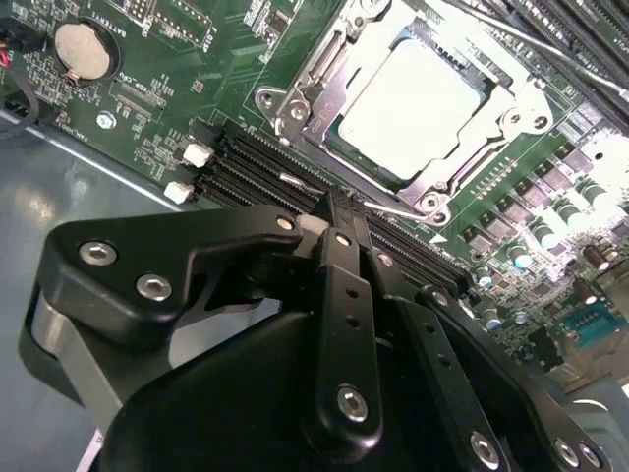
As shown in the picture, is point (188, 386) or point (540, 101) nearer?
point (188, 386)

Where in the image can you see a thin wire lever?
(398,209)

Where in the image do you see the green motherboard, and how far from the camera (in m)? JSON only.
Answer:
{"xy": [157, 109], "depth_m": 0.160}

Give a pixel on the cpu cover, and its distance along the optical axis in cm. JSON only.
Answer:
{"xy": [462, 147], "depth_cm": 15.6}

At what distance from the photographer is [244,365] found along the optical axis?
0.07 m

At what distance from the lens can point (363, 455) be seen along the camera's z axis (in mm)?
59

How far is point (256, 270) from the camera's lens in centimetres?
10.5

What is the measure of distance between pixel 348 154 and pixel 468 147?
4.8 centimetres

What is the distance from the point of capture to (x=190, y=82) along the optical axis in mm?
153

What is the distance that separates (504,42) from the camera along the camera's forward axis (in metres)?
0.14

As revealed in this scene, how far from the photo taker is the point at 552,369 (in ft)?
0.66

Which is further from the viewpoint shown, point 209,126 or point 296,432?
point 209,126

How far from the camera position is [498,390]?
94 mm

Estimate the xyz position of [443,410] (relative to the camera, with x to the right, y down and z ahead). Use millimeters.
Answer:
(24, 32, 70)

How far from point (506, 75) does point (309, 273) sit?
10.6 cm

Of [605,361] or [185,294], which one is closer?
[185,294]

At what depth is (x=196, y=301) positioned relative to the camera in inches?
3.66

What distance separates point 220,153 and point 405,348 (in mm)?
111

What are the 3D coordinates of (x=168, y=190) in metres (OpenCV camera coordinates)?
(-0.059, -0.018, 0.161)

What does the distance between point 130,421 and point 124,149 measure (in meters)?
0.15
